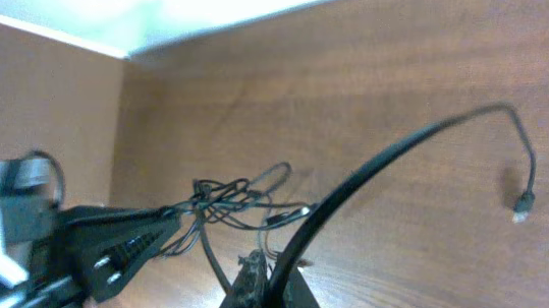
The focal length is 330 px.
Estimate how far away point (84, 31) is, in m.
0.777
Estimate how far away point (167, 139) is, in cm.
74.8
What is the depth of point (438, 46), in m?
0.385
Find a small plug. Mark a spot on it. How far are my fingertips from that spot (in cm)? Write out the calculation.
Where the fingertips would meet: pixel (273, 267), depth ≈ 9.5 cm
Small plug: pixel (527, 198), depth ≈ 31.6 cm
Ahead = object depth - fingertip depth = 31.6 - 9.5 = 22.1 cm
Right of the fingertips ≈ 24.4 cm
Down from the fingertips ≈ 1.6 cm
Straight-line distance = √(ahead² + right² + down²) = √(22.1² + 24.4² + 1.6²) = 33.0 cm
